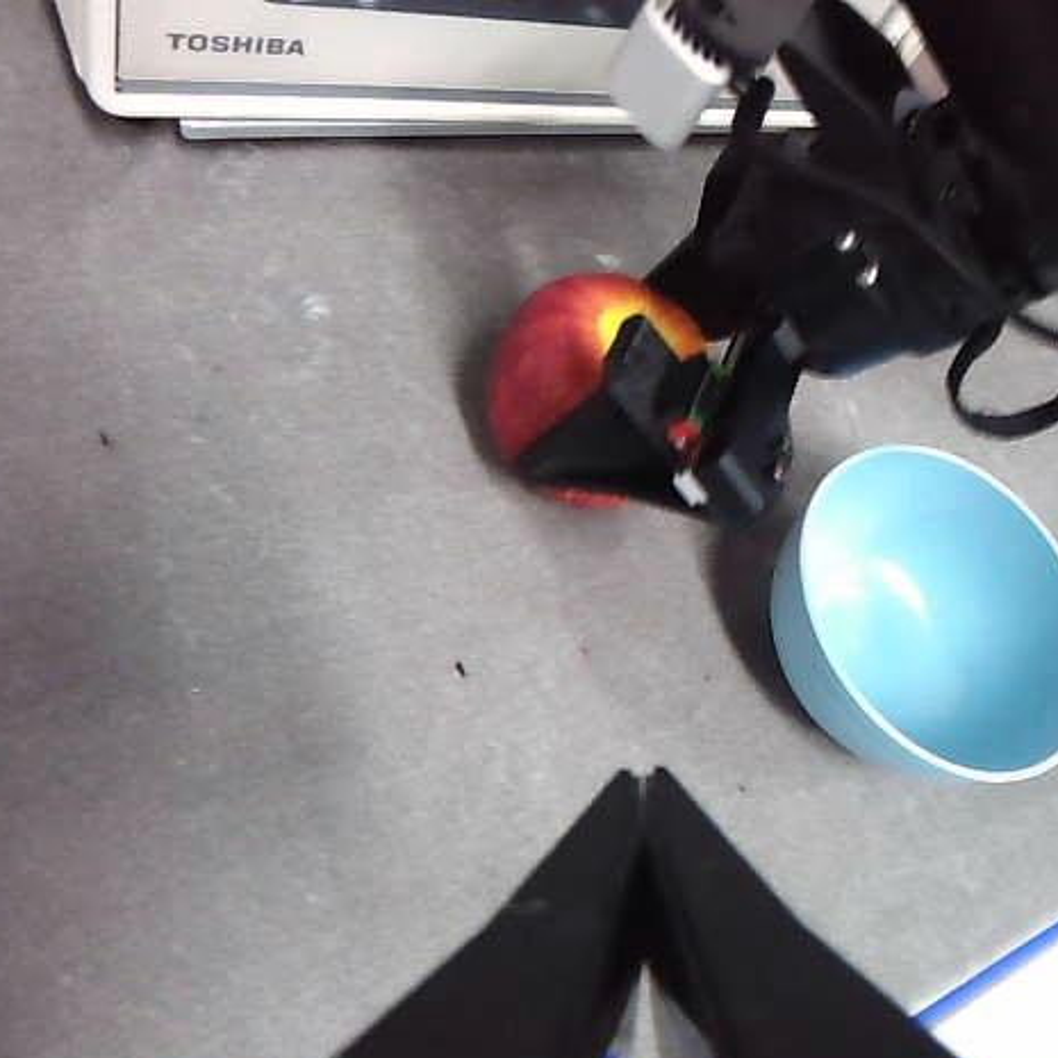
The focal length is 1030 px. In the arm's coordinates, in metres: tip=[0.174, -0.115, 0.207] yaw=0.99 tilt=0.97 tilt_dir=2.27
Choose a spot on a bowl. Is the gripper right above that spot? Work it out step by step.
Bowl: pixel (929, 604)
Where the gripper would land: (371, 1014)
Error right in the image: about 0.195 m
Error up in the image: about 0.154 m
Image right, in the arm's axes = (cos(yaw), sin(yaw)) = (cos(0.99), sin(0.99)) = (0.549, 0.836)
Image up, in the arm's axes = (-sin(yaw), cos(yaw)) = (-0.836, 0.549)
Move = error right * image right + error up * image up = 0.195 * (0.549, 0.836) + 0.154 * (-0.836, 0.549) = (-0.022, 0.248) m
New position = tip + move = (0.174, -0.115) + (-0.022, 0.248) = (0.152, 0.133) m
Distance to move = sqrt((-0.022)^2 + 0.248^2) = 0.249 m
Lined up (within 0.02 m)? 0.249 >= 0.02, so no
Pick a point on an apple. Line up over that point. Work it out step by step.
Apple: pixel (560, 335)
Where the gripper would land: (371, 1014)
Error right in the image: about 0.021 m
Error up in the image: about 0.187 m
Image right, in the arm's axes = (cos(yaw), sin(yaw)) = (cos(0.99), sin(0.99)) = (0.549, 0.836)
Image up, in the arm's axes = (-sin(yaw), cos(yaw)) = (-0.836, 0.549)
Move = error right * image right + error up * image up = 0.021 * (0.549, 0.836) + 0.187 * (-0.836, 0.549) = (-0.145, 0.120) m
New position = tip + move = (0.174, -0.115) + (-0.145, 0.120) = (0.029, 0.005) m
Distance to move = sqrt((-0.145)^2 + 0.120^2) = 0.188 m
Lined up before the move (within 0.02 m)? 0.188 >= 0.02, so no
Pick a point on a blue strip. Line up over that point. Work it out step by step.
Blue strip: pixel (949, 1002)
Where the gripper would land: (371, 1014)
Error right in the image: about 0.194 m
Error up in the image: about 0.012 m
Image right, in the arm's axes = (cos(yaw), sin(yaw)) = (cos(0.99), sin(0.99)) = (0.549, 0.836)
Image up, in the arm's axes = (-sin(yaw), cos(yaw)) = (-0.836, 0.549)
Move = error right * image right + error up * image up = 0.194 * (0.549, 0.836) + 0.012 * (-0.836, 0.549) = (0.096, 0.169) m
New position = tip + move = (0.174, -0.115) + (0.096, 0.169) = (0.270, 0.054) m
Distance to move = sqrt(0.096^2 + 0.169^2) = 0.194 m
Lined up before the move (within 0.02 m)? 0.194 >= 0.02, so no
